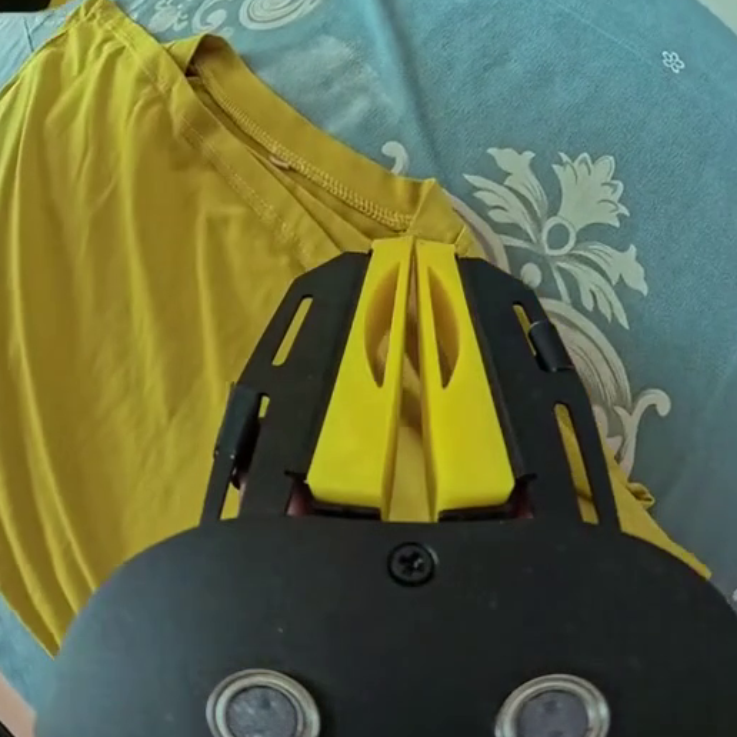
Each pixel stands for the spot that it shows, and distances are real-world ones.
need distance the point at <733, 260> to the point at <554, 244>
About 16.5 centimetres.

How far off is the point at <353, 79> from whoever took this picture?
About 25.9 centimetres.

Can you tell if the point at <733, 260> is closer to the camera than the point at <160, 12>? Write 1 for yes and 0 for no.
1

